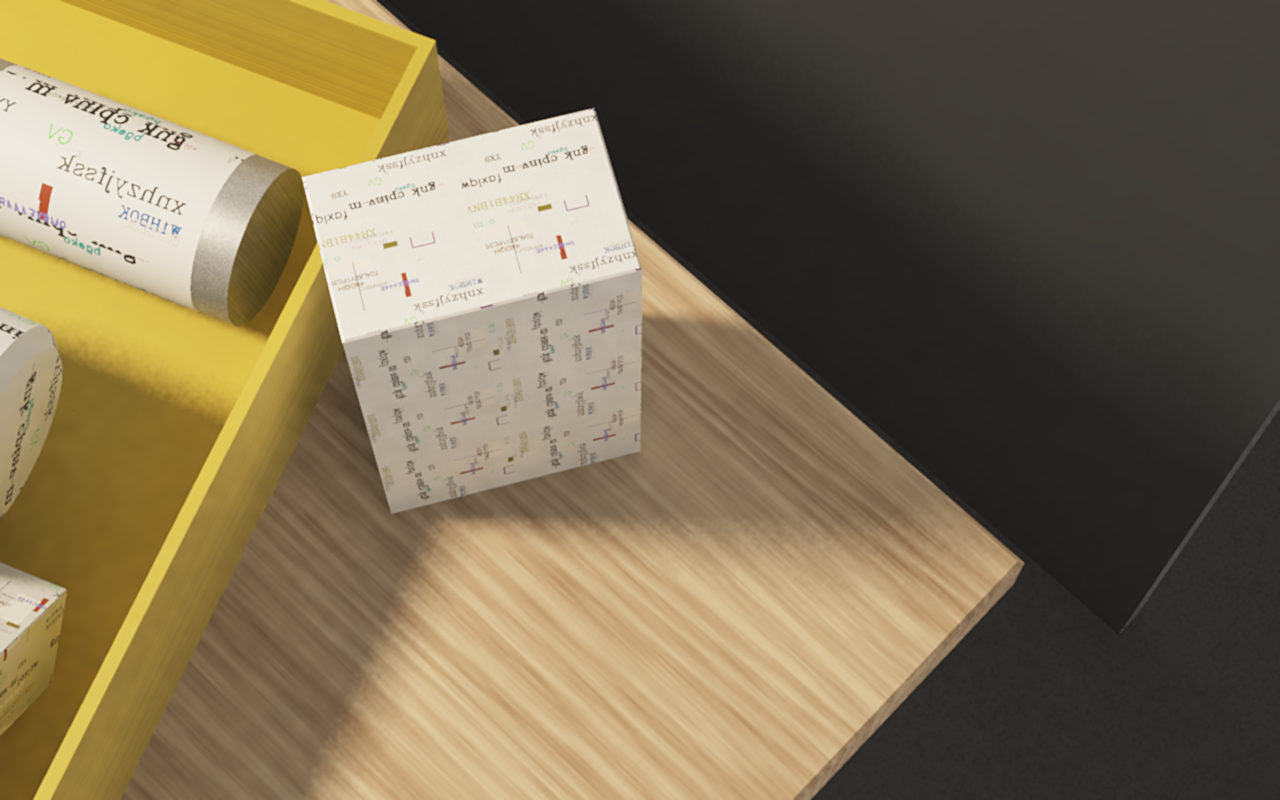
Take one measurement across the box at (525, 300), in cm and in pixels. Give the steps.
Actual size ≈ 9.6 cm
Edge pixels: (344, 346), (641, 271)
Apparent size = √((641 - 344)² + (346 - 271)²) = 306 px
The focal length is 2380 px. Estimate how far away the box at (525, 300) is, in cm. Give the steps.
Distance from the camera = focal length · actual size / apparent size = 2380 · 9.6 / 306 = 74.7 cm
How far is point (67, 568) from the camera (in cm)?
88.1
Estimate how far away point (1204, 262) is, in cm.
116.7
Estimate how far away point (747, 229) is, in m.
1.580
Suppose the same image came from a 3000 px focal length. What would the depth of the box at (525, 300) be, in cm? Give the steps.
Distance from the camera = focal length · actual size / apparent size = 3000 · 9.6 / 306 = 94.1 cm
